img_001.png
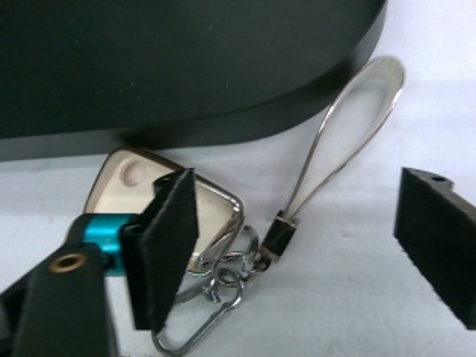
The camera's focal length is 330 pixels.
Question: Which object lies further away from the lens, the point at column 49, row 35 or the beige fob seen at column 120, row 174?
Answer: the point at column 49, row 35

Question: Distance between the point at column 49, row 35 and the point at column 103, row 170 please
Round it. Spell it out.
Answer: ten centimetres

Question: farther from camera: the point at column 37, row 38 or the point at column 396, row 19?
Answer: the point at column 37, row 38

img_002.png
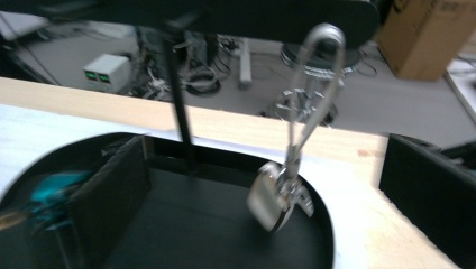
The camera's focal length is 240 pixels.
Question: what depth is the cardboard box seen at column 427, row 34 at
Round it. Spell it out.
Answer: one hundred sixty-two centimetres

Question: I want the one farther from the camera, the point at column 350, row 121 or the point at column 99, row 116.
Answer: the point at column 350, row 121

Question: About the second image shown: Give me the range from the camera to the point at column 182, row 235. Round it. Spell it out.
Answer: twenty-two centimetres

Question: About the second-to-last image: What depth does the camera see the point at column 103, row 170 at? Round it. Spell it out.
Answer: fifteen centimetres

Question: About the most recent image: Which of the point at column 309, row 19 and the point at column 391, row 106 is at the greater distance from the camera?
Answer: the point at column 391, row 106

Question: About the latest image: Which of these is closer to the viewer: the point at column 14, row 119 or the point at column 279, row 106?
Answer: the point at column 14, row 119

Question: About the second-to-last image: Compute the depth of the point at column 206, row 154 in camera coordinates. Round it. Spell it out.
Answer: fifteen centimetres

